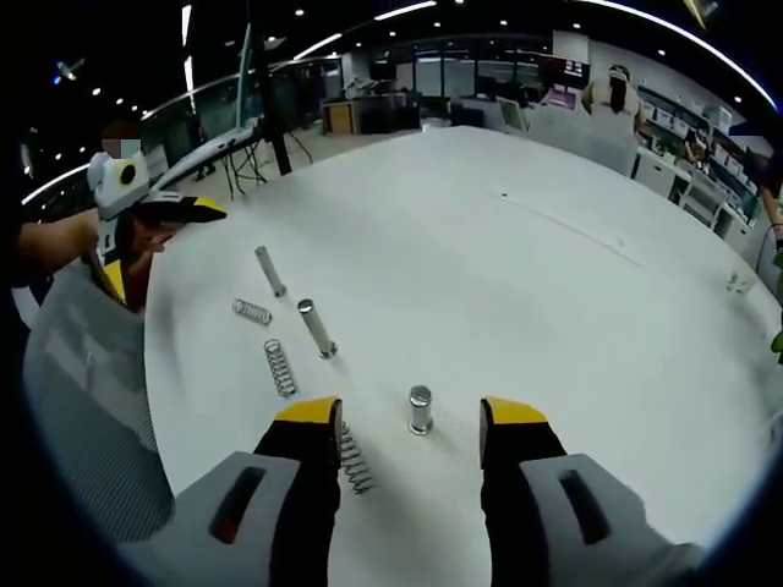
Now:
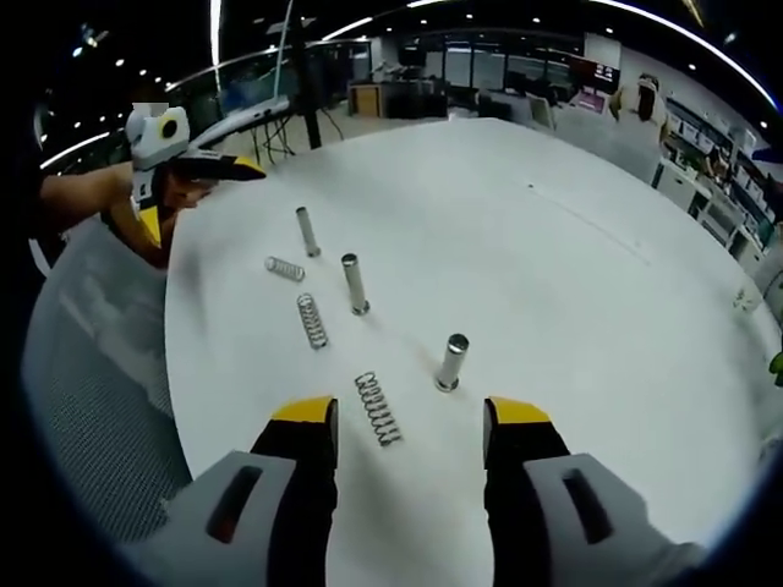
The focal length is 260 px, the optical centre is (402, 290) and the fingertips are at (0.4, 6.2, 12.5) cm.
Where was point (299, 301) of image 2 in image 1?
[266, 346]
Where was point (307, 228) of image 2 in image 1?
[270, 268]
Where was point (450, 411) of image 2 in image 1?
[427, 453]
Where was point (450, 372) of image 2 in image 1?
[421, 419]
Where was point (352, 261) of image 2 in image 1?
[309, 306]
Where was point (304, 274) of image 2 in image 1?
[270, 317]
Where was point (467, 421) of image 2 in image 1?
[445, 462]
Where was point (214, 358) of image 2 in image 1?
[191, 408]
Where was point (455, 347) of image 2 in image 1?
[418, 401]
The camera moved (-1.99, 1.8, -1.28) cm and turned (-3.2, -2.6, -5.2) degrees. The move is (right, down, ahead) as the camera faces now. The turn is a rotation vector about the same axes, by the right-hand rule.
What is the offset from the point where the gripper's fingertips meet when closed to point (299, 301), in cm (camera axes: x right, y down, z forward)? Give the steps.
Same point in image 1: (266, 346)
Lens distortion: too large to triangulate
Depth by eye ≈ 22.1 cm
Right of the camera ≈ -9.3 cm
Down from the camera ≈ 1.0 cm
Offset = (right, down, depth) - fingertips = (-9.3, 1.0, 22.1) - (0.4, 6.2, 12.5) = (-9.7, -5.2, 9.6) cm
Is that point where the fingertips would close? no
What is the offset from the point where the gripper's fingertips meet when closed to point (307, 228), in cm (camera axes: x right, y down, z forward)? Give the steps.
Same point in image 1: (270, 268)
Lens distortion: too large to triangulate
Depth by eye ≈ 25.0 cm
Right of the camera ≈ -9.7 cm
Down from the camera ≈ -6.4 cm
Offset = (right, down, depth) - fingertips = (-9.7, -6.4, 25.0) - (0.4, 6.2, 12.5) = (-10.1, -12.6, 12.5) cm
Is that point where the fingertips would close? no
